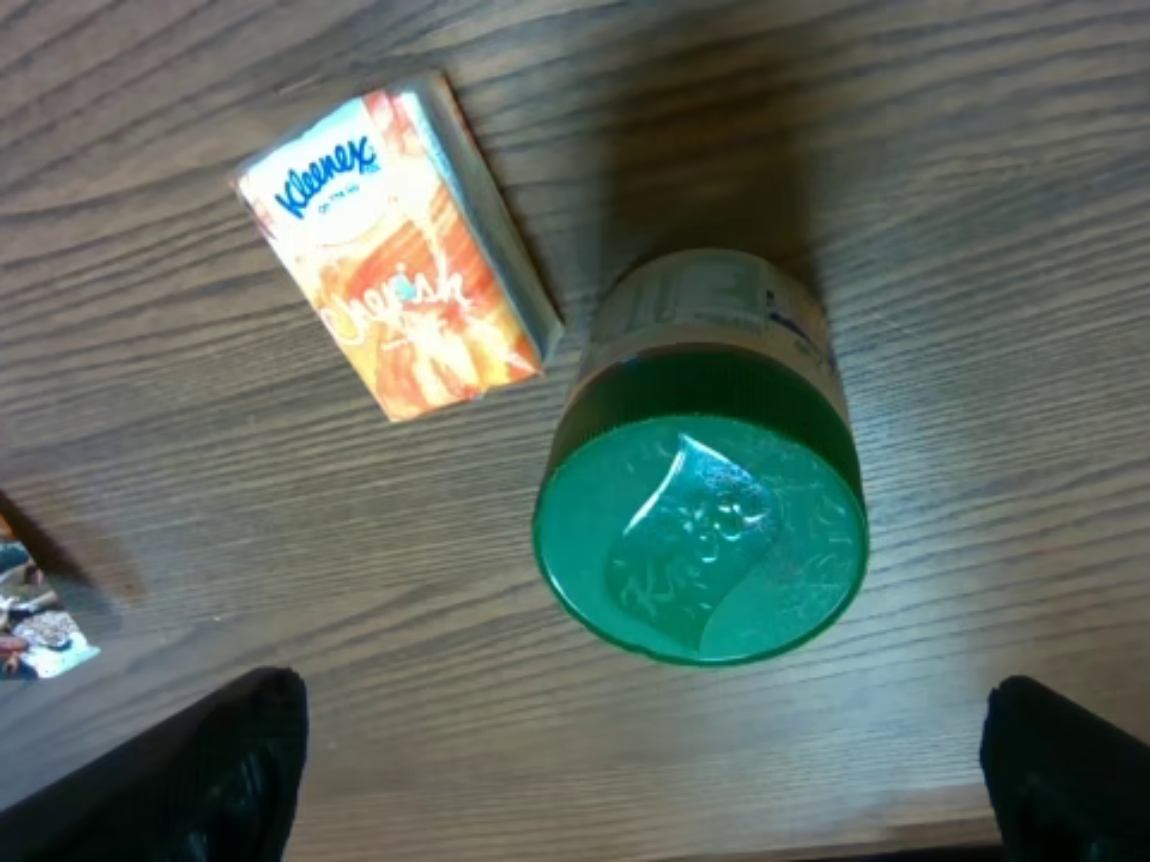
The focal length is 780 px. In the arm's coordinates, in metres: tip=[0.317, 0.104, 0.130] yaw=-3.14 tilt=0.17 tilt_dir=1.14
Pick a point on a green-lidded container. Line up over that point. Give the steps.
Green-lidded container: at (700, 527)
Going straight down, the gripper lands at: (673, 453)
Gap right in the image ~ 0.006 m
Gap up in the image ~ -0.016 m
Image right, in the arm's axes = (cos(yaw), sin(yaw)) = (cos(-3.14), sin(-3.14)) = (-1.000, -0.002)
Image up, in the arm's axes = (-sin(yaw), cos(yaw)) = (0.002, -1.000)
Move = gap right * image right + gap up * image up = 0.006 * (-1.000, -0.002) + (-0.016) * (0.002, -1.000) = (-0.006, 0.016) m
New position = tip + move = (0.317, 0.104) + (-0.006, 0.016) = (0.311, 0.120) m
Distance to move = sqrt((-0.006)**2 + 0.016**2) = 0.017 m
Already lined up (within 0.02 m)? 0.017 < 0.02, so yes
